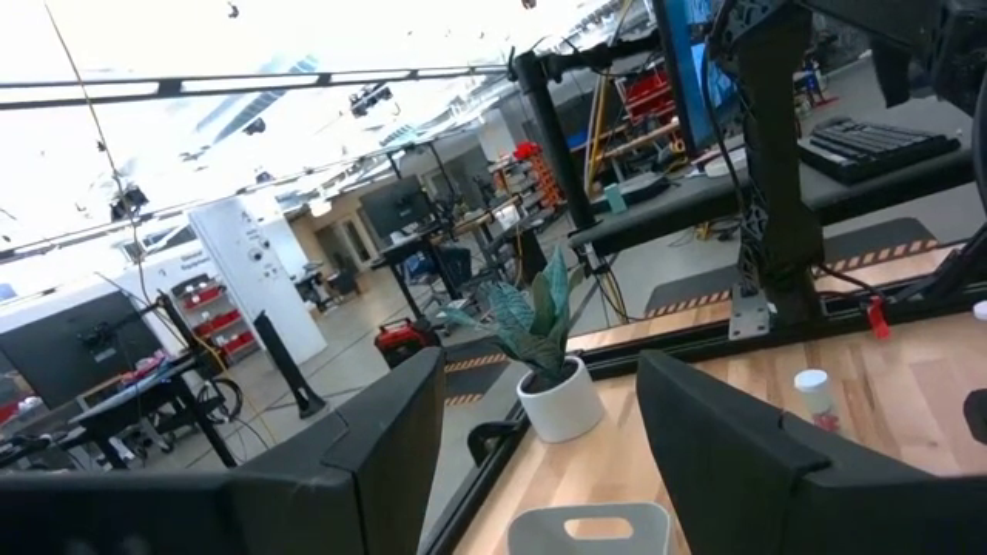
With respect to the gripper tips, the lateral displacement of the white cap @ (810,378) is 271 millimetres right.
Viewed through the wrist-mounted camera, the white cap @ (810,378) is displaced vertically from the gripper's boresight by 179 millimetres down.
